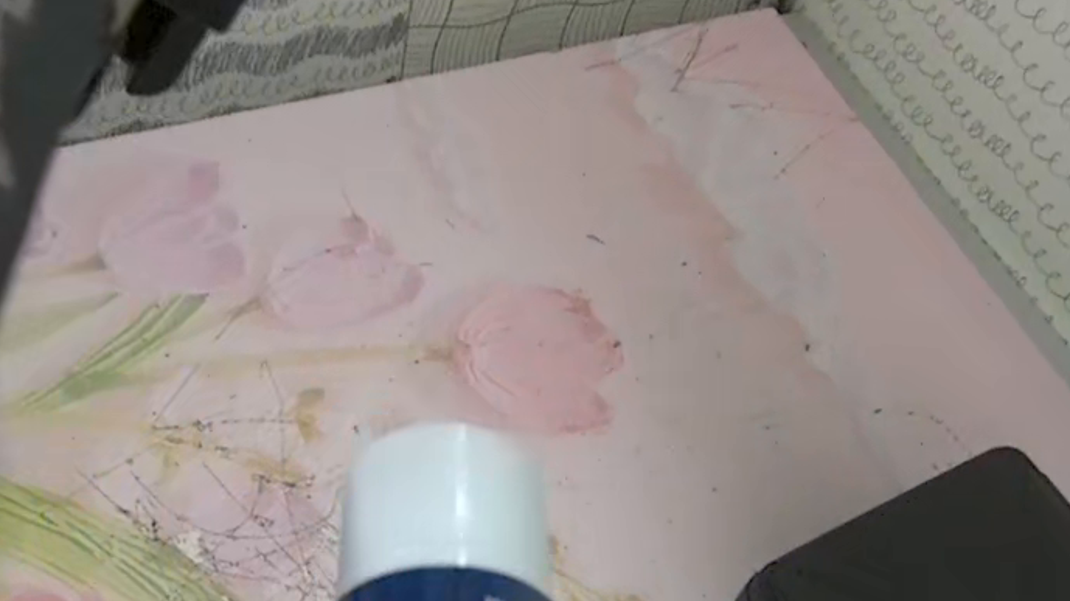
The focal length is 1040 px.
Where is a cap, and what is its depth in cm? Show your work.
Pixel: (449, 486)
Edges: (344, 508), (544, 509)
Apparent size = √((544 - 344)² + (509 - 508)²) = 200 px
Actual size ≈ 2.2 cm
Depth = focal length · actual size / apparent size = 1040 · 2.2 / 200 = 11.4 cm
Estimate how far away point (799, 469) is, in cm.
62.9
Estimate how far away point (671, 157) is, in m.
0.756
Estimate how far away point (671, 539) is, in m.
0.594
